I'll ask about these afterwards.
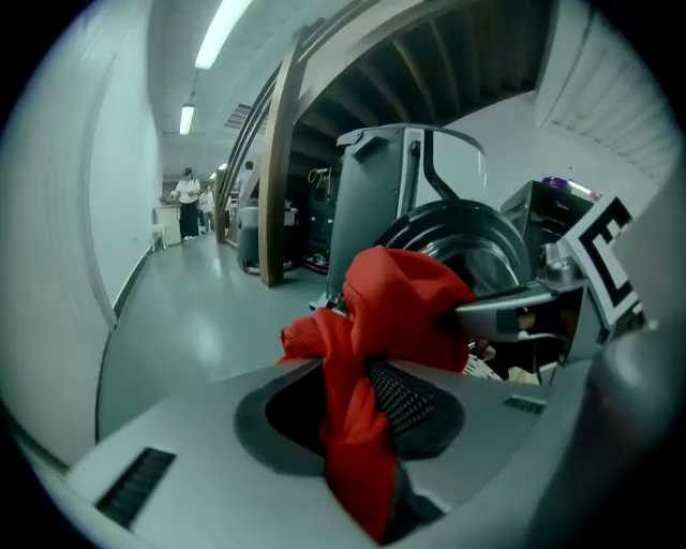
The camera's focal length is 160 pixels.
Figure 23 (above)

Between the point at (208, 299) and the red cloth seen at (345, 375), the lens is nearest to the red cloth seen at (345, 375).
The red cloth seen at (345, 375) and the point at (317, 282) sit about 1365 millimetres from each other.
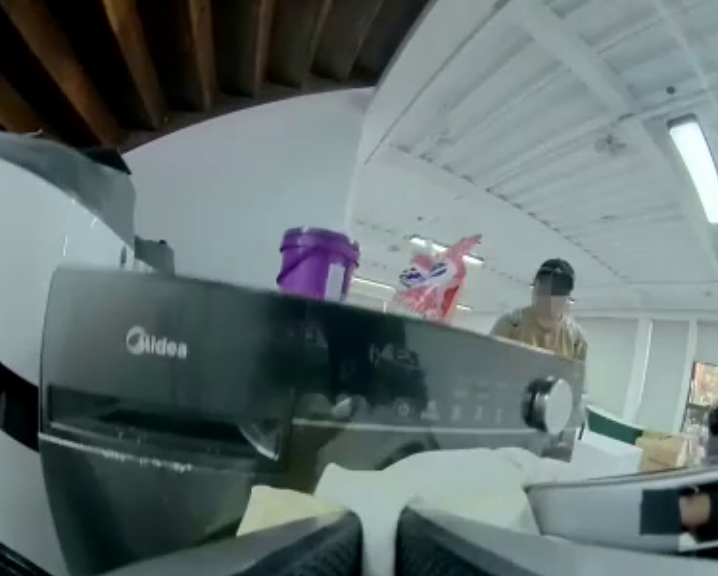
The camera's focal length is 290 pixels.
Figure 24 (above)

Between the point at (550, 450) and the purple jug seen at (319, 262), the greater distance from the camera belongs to the purple jug seen at (319, 262).
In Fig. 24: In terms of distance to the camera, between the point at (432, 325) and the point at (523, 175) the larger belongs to the point at (523, 175).
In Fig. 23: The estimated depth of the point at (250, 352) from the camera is 664 millimetres.
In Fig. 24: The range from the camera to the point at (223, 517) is 151 millimetres.
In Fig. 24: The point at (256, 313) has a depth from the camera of 192 millimetres.
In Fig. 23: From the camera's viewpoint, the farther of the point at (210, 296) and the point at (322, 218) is the point at (322, 218).
